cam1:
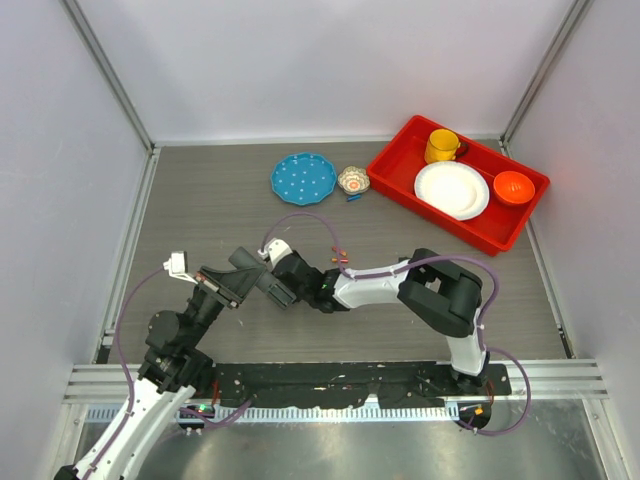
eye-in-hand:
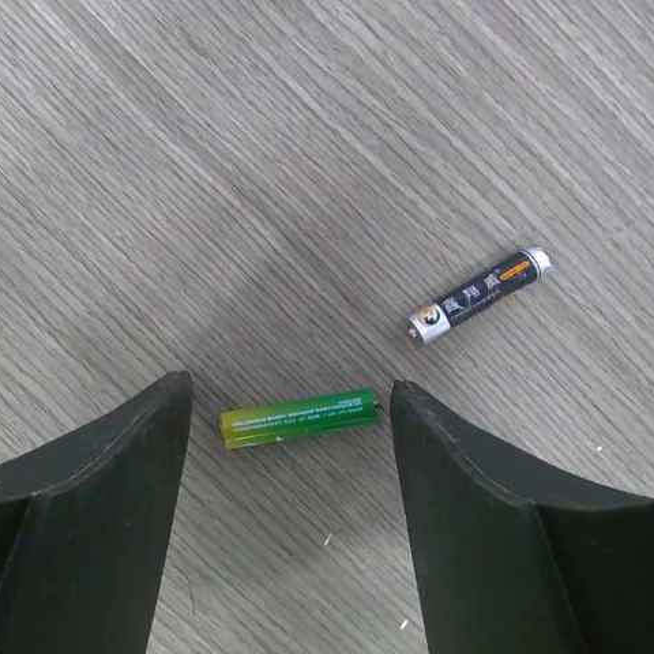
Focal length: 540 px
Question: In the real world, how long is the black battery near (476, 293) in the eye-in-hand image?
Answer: It comes to about 4.3 cm.

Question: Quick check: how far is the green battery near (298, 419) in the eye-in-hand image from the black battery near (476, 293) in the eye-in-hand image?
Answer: 5.9 cm

